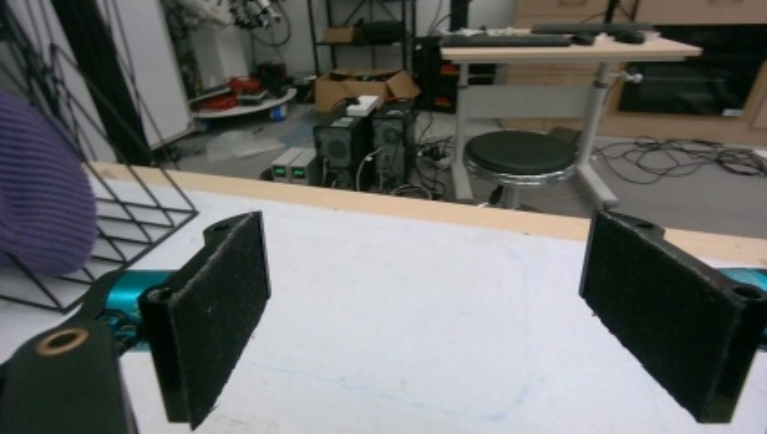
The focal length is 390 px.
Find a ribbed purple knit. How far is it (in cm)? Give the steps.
Position in the image: (46, 194)
Edges: (47, 120), (47, 273)
Size in pixels = 273 - 120 = 153 px
Physical size ≈ 12.5 cm
Depth = focal length × physical size / size in pixels = 390 × 12.5 / 153 = 31.9 cm
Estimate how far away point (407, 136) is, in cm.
179.5
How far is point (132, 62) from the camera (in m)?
1.983
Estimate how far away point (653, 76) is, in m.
2.170
